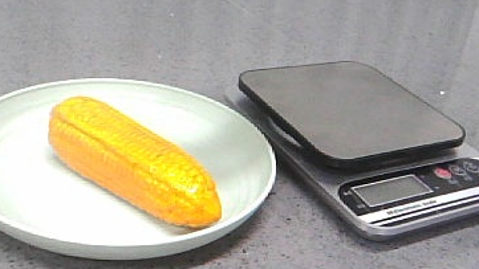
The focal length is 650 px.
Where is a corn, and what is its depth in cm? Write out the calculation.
Location: (94, 138)
Endpoints: (117, 195), (155, 132)
Apparent size = √((155 - 117)² + (195 - 132)²) = 74 px
True size ≈ 4.4 cm
Distance = focal length × true size / apparent size = 650 × 4.4 / 74 = 38.6 cm
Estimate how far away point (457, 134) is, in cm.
48.0
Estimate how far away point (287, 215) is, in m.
0.419
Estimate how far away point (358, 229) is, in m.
0.394
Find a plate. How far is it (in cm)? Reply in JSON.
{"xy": [5, 171], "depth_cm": 40.4}
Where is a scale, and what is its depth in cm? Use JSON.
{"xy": [389, 163], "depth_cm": 44.7}
